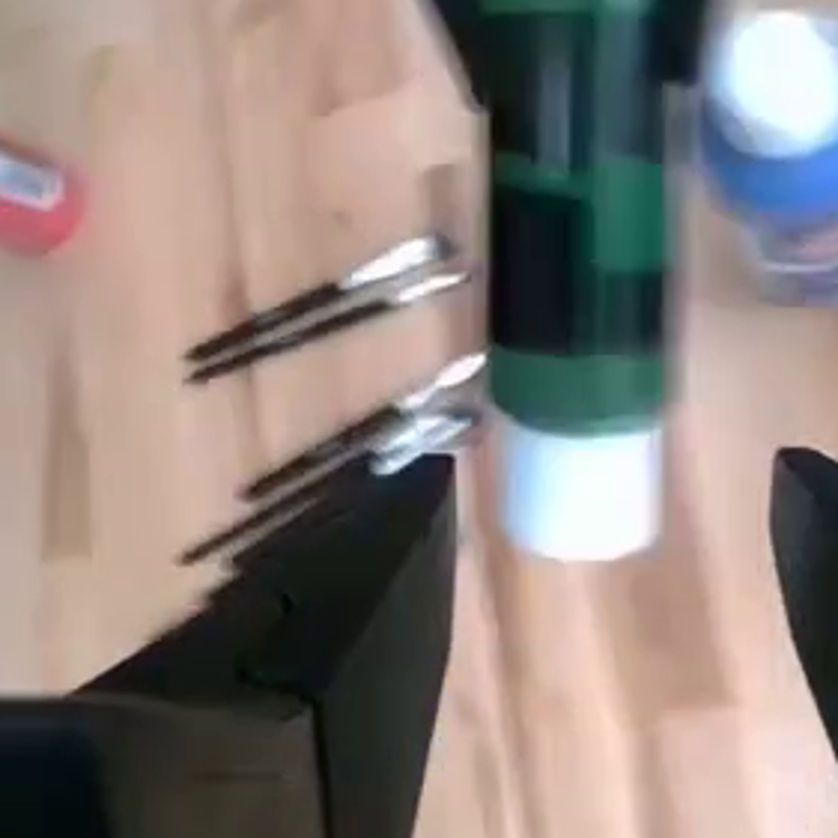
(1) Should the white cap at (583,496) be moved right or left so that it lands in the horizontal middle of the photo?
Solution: left
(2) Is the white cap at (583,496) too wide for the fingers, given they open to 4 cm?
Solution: nope
